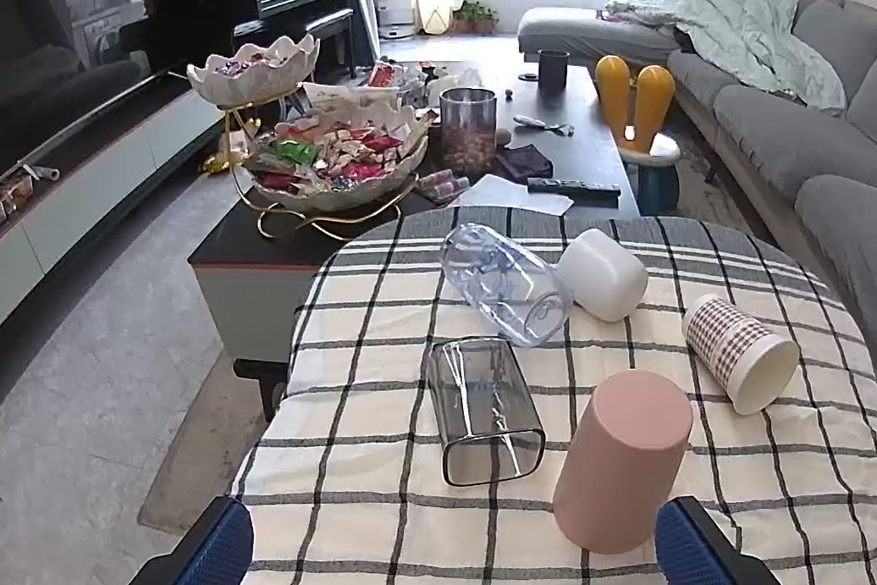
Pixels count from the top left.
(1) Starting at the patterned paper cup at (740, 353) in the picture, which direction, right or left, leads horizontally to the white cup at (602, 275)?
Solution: left
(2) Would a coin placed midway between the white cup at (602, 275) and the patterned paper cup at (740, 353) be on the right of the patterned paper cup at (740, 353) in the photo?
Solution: no
